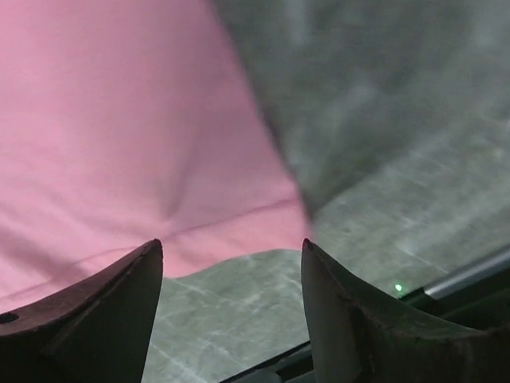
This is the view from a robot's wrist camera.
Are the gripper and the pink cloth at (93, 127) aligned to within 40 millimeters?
no

